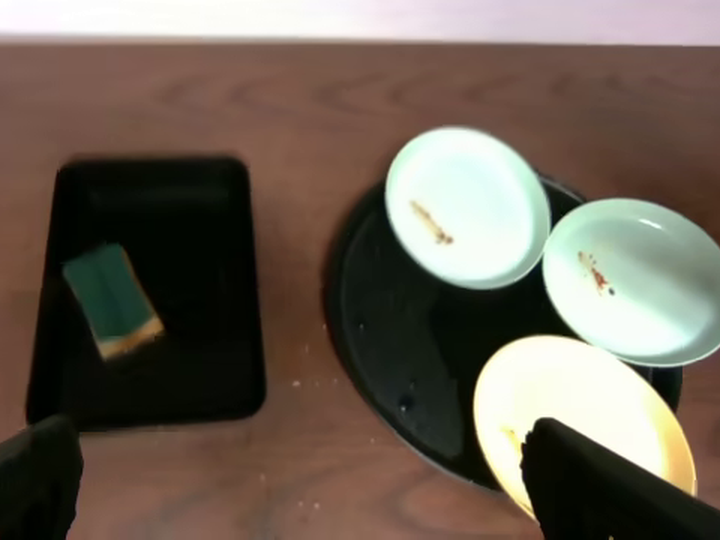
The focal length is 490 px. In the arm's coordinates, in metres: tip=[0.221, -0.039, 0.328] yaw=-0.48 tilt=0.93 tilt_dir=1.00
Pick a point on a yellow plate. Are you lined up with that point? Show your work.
Yellow plate: pixel (554, 377)
Spot straight below the gripper: (244, 500)
Error right in the picture ≈ 0.288 m
Error up in the picture ≈ 0.110 m
Picture right, in the arm's axes = (cos(yaw), sin(yaw)) = (cos(-0.48), sin(-0.48)) = (0.887, -0.462)
Picture up, in the arm's axes = (-sin(yaw), cos(yaw)) = (0.462, 0.887)
Move = error right × picture right + error up × picture up = 0.288 × (0.887, -0.462) + 0.110 × (0.462, 0.887) = (0.306, -0.035) m
Target = tip + move = (0.221, -0.039) + (0.306, -0.035) = (0.527, -0.074) m
Length of the move = √(0.306² + (-0.035)²) = 0.308 m
Lined up (within 0.02 m)? 0.308 ≥ 0.02, so no
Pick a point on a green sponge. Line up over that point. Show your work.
Green sponge: pixel (99, 275)
Spot straight below the gripper: (244, 500)
Error right in the picture ≈ -0.143 m
Error up in the picture ≈ 0.181 m
Picture right, in the arm's axes = (cos(yaw), sin(yaw)) = (cos(-0.48), sin(-0.48)) = (0.887, -0.462)
Picture up, in the arm's axes = (-sin(yaw), cos(yaw)) = (0.462, 0.887)
Move = error right × picture right + error up × picture up = -0.143 × (0.887, -0.462) + 0.181 × (0.462, 0.887) = (-0.043, 0.227) m
Target = tip + move = (0.221, -0.039) + (-0.043, 0.227) = (0.178, 0.188) m
Length of the move = √((-0.043)² + 0.227²) = 0.231 m
Lined up before the move (within 0.02 m)? 0.231 ≥ 0.02, so no
